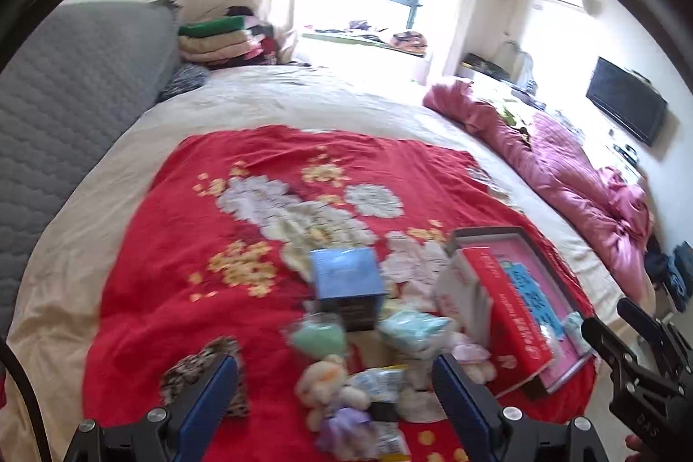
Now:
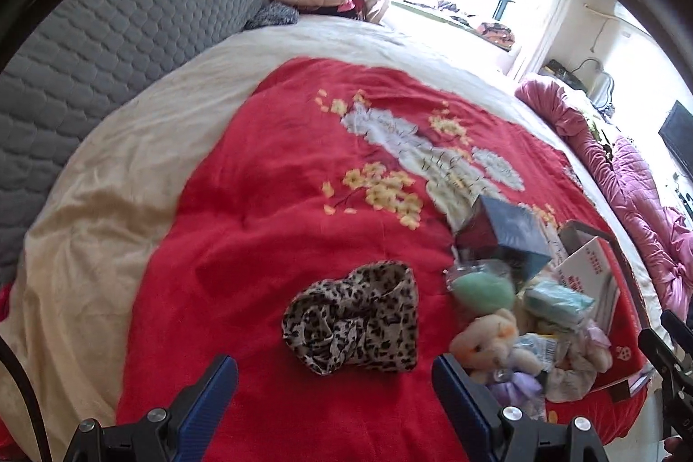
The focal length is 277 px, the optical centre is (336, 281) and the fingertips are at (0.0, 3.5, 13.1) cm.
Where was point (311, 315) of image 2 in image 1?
[172, 384]
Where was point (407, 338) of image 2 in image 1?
[239, 391]
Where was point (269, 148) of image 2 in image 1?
[153, 251]
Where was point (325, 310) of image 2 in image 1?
[179, 380]
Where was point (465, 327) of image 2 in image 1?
[301, 374]
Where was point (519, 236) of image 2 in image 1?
[348, 284]
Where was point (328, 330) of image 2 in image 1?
[185, 392]
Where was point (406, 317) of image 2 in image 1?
[236, 377]
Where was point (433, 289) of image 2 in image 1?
[278, 345]
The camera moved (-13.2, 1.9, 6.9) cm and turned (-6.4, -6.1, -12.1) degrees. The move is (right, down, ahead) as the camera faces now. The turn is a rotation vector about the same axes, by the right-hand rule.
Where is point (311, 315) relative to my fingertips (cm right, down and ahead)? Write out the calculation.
In image 1: (172, 384)
Lens distortion: too large to triangulate
Depth by eye ≈ 17.6 cm
Right of the camera = (x - centre x) · depth / focal length = (311 - 336) · 17.6 / 277 = -1.6 cm
Down from the camera = (y - centre y) · depth / focal length = (315 - 281) · 17.6 / 277 = 2.2 cm
From the fingertips = (right, down, depth) - fingertips = (-1.6, 2.2, 17.6) - (0.0, 3.5, 13.1) = (-1.6, -1.3, 4.5) cm
If I closed now, would that point be between the fingertips? no
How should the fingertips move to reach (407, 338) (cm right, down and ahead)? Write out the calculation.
In image 1: (239, 391)
Lens distortion: too large to triangulate
Depth by eye ≈ 18.4 cm
Right of the camera ≈ 4.9 cm
Down from the camera ≈ 3.9 cm
From the fingertips = (right, down, depth) - fingertips = (4.9, 3.9, 18.4) - (0.0, 3.5, 13.1) = (4.9, 0.4, 5.3) cm
If I closed now, would that point be between the fingertips? no
